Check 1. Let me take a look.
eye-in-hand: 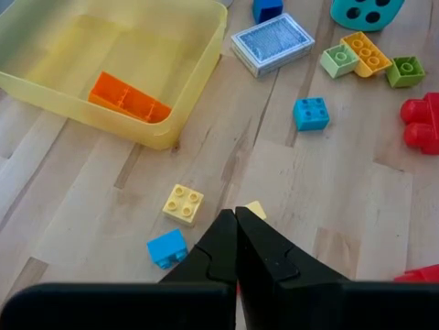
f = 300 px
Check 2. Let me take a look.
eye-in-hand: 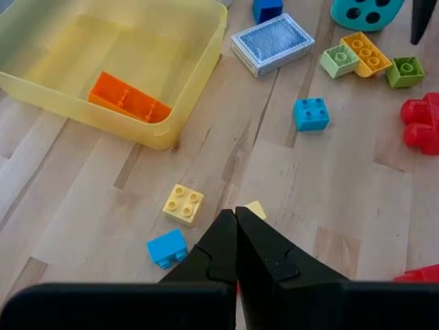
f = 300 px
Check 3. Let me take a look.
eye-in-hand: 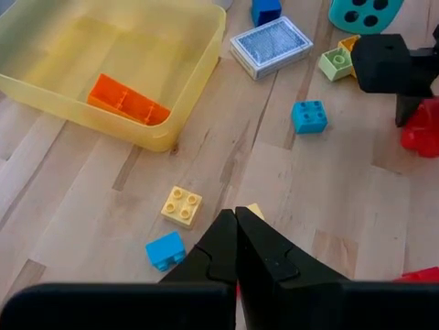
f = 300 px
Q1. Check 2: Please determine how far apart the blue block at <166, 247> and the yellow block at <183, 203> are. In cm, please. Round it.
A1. That's roughly 5 centimetres.

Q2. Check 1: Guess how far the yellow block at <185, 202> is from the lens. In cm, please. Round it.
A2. It's about 30 centimetres away.

